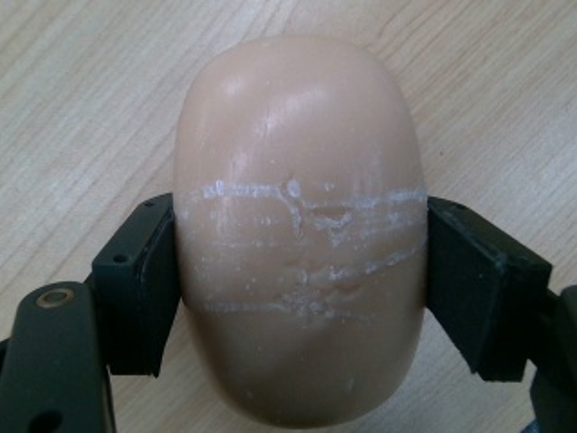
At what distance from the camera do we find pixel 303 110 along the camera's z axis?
7.1cm

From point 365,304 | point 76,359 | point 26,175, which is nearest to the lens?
point 76,359

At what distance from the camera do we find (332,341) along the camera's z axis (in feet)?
0.241

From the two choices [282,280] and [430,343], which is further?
[430,343]

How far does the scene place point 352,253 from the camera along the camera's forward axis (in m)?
0.072

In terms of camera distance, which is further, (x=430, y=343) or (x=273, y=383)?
(x=430, y=343)

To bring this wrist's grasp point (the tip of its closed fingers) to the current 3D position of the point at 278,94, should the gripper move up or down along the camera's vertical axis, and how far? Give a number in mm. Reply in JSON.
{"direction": "up", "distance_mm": 24}

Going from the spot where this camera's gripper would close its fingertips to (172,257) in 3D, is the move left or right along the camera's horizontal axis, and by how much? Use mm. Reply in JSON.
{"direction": "left", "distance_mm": 26}

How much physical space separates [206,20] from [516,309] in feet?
0.324

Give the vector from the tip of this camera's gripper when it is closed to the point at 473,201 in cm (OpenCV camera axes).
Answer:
(5.2, -0.6, 0.5)

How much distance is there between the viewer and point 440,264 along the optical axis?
0.269 feet

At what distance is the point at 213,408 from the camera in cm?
11.7

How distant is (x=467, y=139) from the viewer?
0.376 feet

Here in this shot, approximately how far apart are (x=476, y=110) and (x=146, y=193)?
0.315 feet

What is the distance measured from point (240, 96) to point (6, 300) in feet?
0.307

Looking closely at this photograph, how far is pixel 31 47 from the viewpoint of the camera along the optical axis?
0.101 meters

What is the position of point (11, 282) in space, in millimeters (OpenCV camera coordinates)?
(-80, 19, 107)

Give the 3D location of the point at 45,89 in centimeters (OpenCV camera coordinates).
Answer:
(-6.7, -3.5, 10.3)

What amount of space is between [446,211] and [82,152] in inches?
3.72

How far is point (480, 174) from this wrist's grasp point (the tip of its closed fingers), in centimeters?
5.5

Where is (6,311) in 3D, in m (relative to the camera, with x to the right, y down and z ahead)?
(-0.082, 0.028, 0.108)

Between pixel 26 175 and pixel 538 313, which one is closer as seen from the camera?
pixel 538 313

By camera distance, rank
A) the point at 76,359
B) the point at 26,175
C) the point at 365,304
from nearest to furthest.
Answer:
the point at 76,359, the point at 365,304, the point at 26,175

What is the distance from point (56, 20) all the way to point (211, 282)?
0.283 ft

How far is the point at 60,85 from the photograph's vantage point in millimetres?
103

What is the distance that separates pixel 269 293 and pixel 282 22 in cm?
7.6

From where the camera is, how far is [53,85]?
103mm
